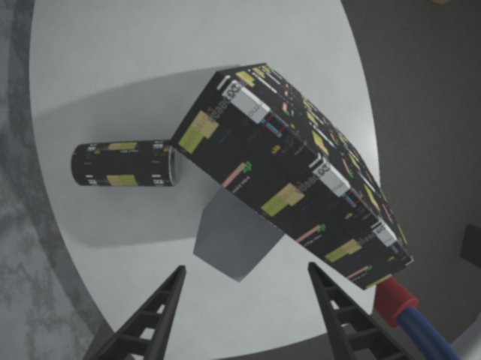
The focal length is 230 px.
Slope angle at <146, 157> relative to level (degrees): 21
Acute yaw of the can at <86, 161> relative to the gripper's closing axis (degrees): 3
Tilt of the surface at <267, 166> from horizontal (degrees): 27
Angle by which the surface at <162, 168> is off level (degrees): 6
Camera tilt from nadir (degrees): 12
